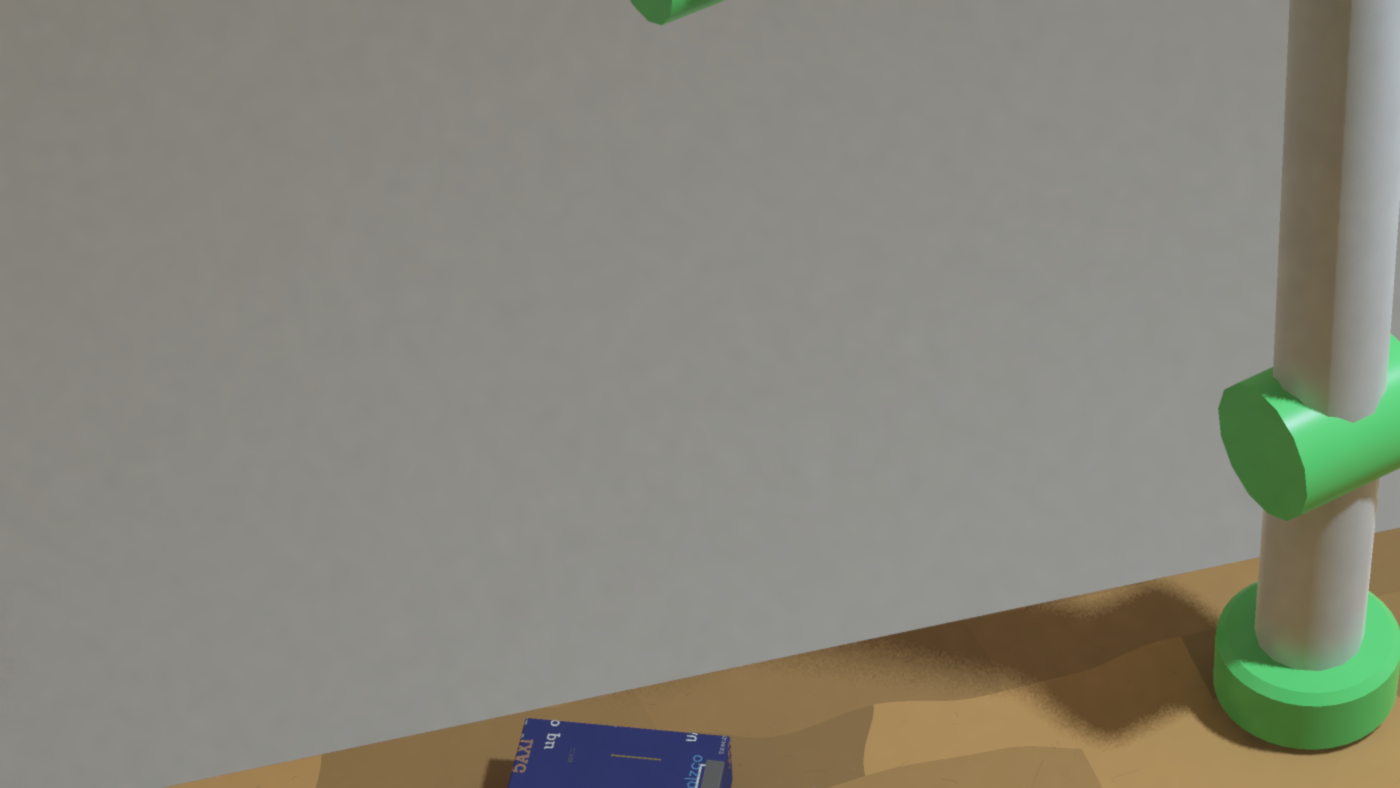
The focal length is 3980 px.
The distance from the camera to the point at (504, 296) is 3.17 m.
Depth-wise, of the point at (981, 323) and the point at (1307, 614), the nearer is the point at (1307, 614).
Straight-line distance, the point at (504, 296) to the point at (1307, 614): 1.58 m.
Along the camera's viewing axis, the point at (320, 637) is 2.90 m out.
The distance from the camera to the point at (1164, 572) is 2.91 m.
